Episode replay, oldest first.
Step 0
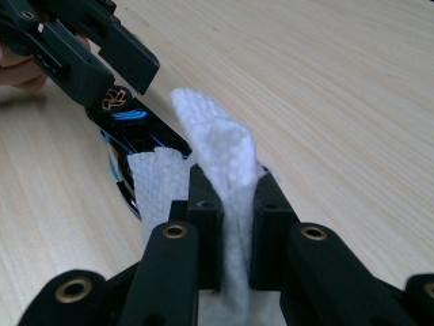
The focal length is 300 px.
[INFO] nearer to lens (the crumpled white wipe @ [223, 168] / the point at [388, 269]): The crumpled white wipe @ [223, 168].
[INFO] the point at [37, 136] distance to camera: 22.2 centimeters.
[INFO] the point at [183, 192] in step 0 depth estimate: 11.4 centimeters.
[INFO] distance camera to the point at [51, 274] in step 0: 15.8 centimeters.
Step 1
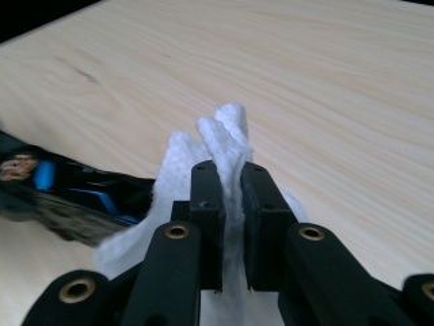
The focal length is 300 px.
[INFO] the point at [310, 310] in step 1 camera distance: 6.2 centimeters.
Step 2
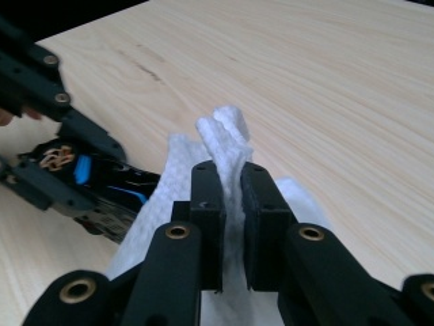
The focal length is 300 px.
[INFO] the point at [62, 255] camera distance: 17.7 centimeters.
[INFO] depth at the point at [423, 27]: 34.7 centimeters.
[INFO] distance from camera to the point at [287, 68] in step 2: 30.4 centimeters.
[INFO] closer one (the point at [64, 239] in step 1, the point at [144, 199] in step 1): The point at [144, 199] in step 1.
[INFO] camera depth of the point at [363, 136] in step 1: 22.6 centimeters.
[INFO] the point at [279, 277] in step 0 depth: 7.9 centimeters.
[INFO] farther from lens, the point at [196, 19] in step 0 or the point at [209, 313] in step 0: The point at [196, 19] in step 0.
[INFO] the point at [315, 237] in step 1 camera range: 7.1 centimeters.
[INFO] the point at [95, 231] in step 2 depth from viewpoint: 18.2 centimeters.
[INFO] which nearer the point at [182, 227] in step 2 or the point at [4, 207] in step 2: The point at [182, 227] in step 2.
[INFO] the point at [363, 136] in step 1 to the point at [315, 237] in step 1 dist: 18.1 centimeters.
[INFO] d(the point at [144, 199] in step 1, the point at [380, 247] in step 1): 13.4 centimeters.
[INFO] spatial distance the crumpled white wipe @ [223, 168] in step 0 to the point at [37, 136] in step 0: 19.2 centimeters.
